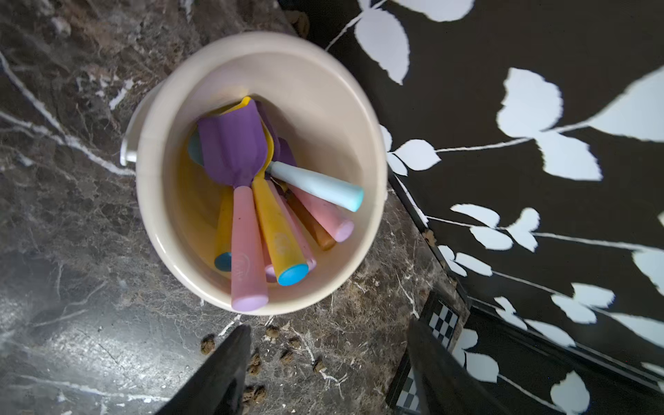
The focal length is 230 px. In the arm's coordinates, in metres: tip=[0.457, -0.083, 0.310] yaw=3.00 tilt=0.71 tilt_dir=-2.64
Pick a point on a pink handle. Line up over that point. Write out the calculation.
Pink handle: at (247, 265)
Spot straight below the gripper: (255, 266)
Gap right in the picture ≈ -0.004 m
Gap up in the picture ≈ 0.000 m
Picture right, in the arm's axes = (cos(yaw), sin(yaw)) = (cos(3.00), sin(3.00)) = (-0.990, 0.141)
Picture up, in the arm's axes = (-sin(yaw), cos(yaw)) = (-0.141, -0.990)
Move = gap right × picture right + gap up × picture up = -0.004 × (-0.990, 0.141) + 0.000 × (-0.141, -0.990) = (0.004, -0.001) m
Goal = tip + move = (0.457, -0.083) + (0.004, -0.001) = (0.461, -0.084) m
Distance to move = √(0.004² + (-0.001)²) = 0.004 m
Lined up before moving (within 0.02 m)? 0.004 < 0.02, so yes
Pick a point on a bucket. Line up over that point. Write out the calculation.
Bucket: at (273, 66)
Spot straight below the gripper: (255, 266)
Gap right in the picture ≈ 0.029 m
Gap up in the picture ≈ 0.152 m
Picture right, in the arm's axes = (cos(yaw), sin(yaw)) = (cos(3.00), sin(3.00)) = (-0.990, 0.141)
Picture up, in the arm's axes = (-sin(yaw), cos(yaw)) = (-0.141, -0.990)
Move = gap right × picture right + gap up × picture up = 0.029 × (-0.990, 0.141) + 0.152 × (-0.141, -0.990) = (-0.050, -0.146) m
Goal = tip + move = (0.457, -0.083) + (-0.050, -0.146) = (0.407, -0.229) m
Distance to move = √((-0.050)² + (-0.146)²) = 0.154 m
Lined up before moving (within 0.02 m)? 0.154 ≥ 0.02, so no
